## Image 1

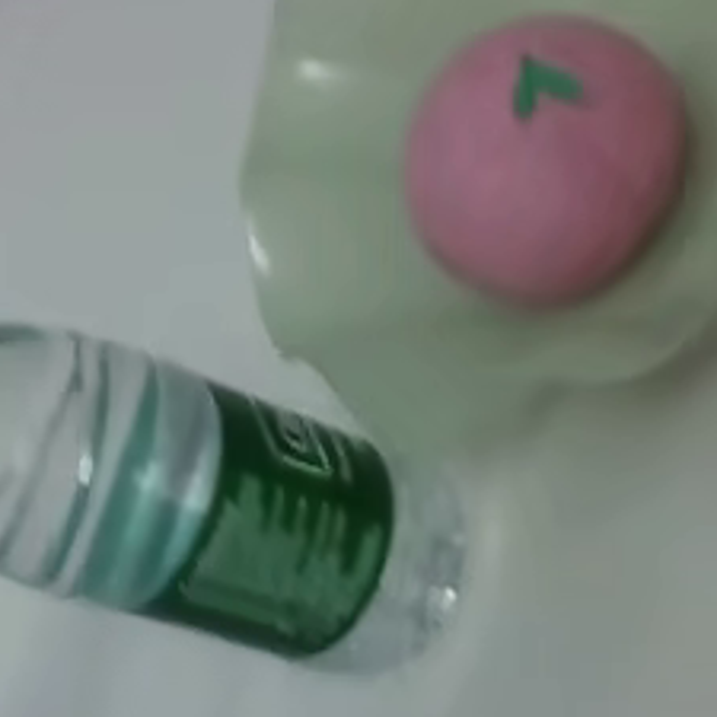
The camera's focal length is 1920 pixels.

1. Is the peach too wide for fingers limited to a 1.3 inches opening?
Yes.
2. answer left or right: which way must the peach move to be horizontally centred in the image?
Left.
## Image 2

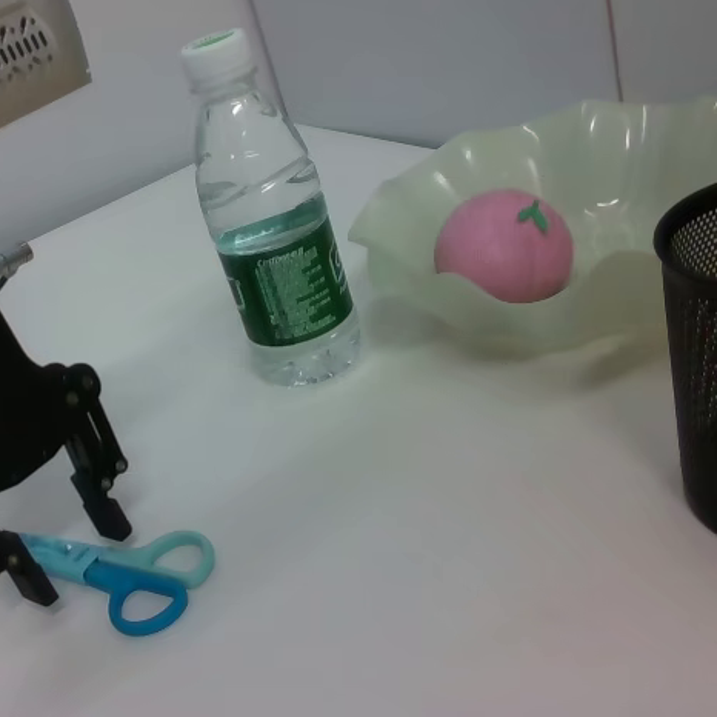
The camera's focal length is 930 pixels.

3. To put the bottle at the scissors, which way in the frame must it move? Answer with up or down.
Down.
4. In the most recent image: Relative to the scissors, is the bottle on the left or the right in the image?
Right.
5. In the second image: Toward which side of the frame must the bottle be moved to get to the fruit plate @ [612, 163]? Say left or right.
Right.
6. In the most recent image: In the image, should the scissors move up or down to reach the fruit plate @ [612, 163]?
Up.
